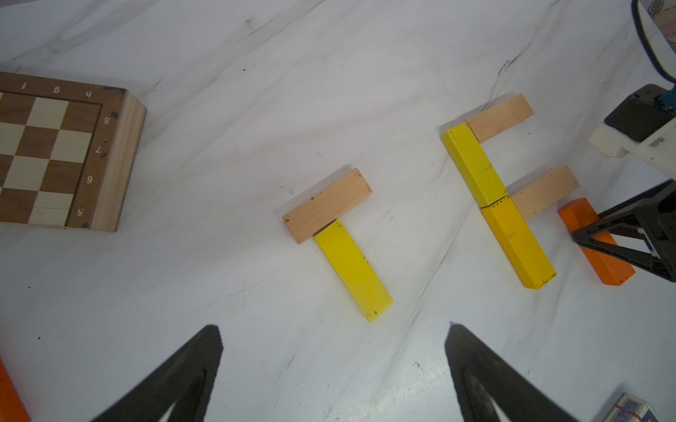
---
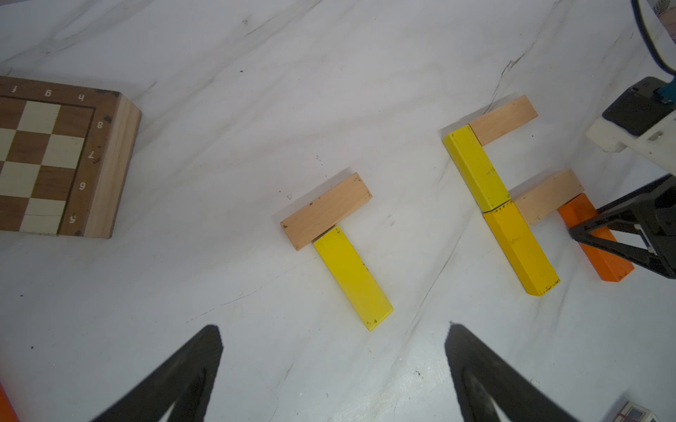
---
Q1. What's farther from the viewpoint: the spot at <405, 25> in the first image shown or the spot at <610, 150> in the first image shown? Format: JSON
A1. {"value": "spot at <405, 25> in the first image shown"}

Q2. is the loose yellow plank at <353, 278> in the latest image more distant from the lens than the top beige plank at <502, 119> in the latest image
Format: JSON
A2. {"value": false}

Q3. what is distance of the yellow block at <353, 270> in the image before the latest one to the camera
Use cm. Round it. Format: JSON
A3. {"value_cm": 22}

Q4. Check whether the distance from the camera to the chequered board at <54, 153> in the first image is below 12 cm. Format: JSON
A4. {"value": false}

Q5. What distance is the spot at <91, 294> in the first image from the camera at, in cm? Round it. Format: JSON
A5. {"value_cm": 20}

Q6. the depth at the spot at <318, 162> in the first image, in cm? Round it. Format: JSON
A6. {"value_cm": 25}

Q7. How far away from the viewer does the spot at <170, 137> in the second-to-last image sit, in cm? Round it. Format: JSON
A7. {"value_cm": 24}

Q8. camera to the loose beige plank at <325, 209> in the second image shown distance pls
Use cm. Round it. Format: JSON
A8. {"value_cm": 23}

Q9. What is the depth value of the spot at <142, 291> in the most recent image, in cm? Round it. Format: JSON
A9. {"value_cm": 21}

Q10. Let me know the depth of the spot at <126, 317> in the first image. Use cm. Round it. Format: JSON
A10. {"value_cm": 20}

